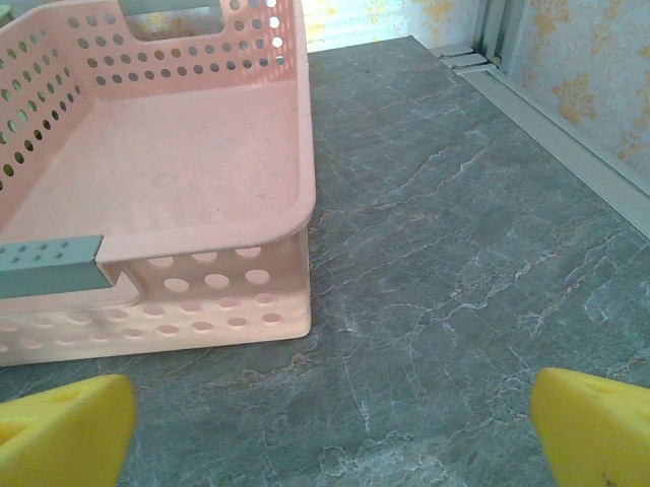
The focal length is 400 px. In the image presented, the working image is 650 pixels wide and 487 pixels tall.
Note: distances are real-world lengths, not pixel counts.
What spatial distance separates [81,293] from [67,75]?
11.12 inches

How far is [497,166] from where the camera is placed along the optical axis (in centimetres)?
26.4

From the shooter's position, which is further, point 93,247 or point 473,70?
point 473,70

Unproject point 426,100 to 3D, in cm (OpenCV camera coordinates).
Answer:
(8.1, -11.7, 33.2)

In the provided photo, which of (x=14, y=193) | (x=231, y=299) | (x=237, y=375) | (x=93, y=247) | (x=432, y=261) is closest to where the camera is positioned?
(x=93, y=247)

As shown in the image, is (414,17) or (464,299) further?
(414,17)

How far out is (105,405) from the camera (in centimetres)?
8.3

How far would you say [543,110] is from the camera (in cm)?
35.1

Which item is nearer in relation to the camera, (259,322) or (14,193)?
(259,322)

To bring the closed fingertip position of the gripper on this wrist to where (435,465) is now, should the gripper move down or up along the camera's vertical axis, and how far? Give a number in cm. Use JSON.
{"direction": "down", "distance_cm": 4.8}

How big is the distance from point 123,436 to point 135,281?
0.183ft

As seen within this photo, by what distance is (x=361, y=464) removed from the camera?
0.147m

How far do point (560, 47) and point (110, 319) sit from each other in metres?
0.433

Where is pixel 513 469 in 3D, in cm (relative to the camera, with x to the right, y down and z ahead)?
(6.7, 8.3, 14.2)

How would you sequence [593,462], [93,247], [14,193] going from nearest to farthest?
[593,462]
[93,247]
[14,193]

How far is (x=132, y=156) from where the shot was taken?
0.294 m

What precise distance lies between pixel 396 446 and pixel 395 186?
157 mm

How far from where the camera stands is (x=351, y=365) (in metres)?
0.174

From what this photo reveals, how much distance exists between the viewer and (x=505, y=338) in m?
0.178

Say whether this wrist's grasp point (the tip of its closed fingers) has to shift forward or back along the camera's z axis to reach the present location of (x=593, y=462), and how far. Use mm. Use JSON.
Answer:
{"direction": "back", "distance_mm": 20}

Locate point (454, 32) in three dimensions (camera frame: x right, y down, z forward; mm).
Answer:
(142, -235, 446)

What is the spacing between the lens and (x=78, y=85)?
344 millimetres

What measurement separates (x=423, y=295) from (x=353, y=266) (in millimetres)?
39

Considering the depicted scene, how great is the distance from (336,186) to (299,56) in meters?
0.084

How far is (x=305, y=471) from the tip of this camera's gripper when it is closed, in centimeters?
7.4

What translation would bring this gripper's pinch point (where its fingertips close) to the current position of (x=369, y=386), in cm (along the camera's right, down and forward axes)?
(1.7, 2.6, 7.4)

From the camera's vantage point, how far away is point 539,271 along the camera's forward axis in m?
0.202
